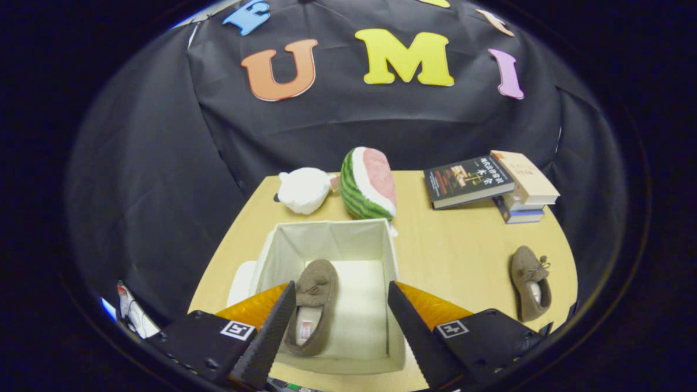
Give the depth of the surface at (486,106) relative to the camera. Around 54.2 centimeters.
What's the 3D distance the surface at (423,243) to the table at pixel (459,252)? Around 9.7 centimeters.
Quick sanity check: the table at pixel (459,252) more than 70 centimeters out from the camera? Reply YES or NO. NO.
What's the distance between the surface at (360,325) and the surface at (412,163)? Around 71.8 centimeters.
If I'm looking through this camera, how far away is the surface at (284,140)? Around 76.2 centimeters.
